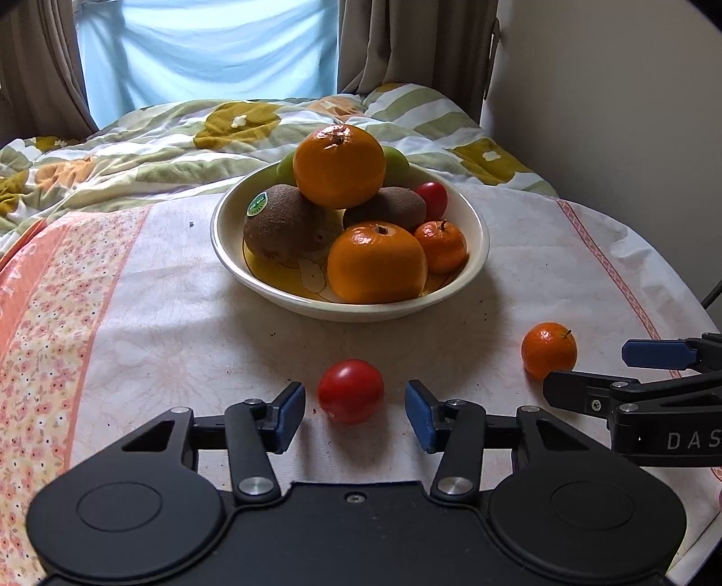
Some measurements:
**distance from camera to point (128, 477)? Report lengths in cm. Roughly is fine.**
6 cm, roughly.

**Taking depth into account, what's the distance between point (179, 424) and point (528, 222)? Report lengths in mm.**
Best guess: 347 mm.

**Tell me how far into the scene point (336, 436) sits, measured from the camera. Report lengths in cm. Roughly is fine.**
Roughly 16 cm from the viewpoint.

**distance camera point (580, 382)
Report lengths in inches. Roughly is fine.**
5 in, roughly.

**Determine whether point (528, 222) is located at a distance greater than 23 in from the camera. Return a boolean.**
false

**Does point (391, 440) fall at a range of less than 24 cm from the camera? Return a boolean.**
true

